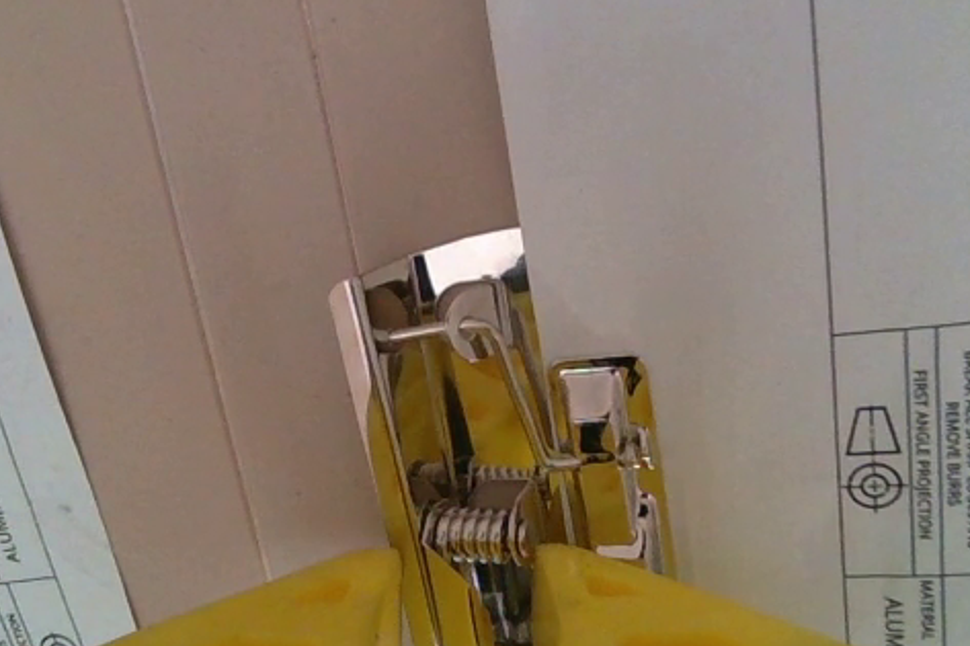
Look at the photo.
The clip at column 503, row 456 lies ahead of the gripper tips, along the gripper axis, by 0.6 cm.
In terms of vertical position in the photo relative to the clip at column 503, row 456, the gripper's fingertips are further down.
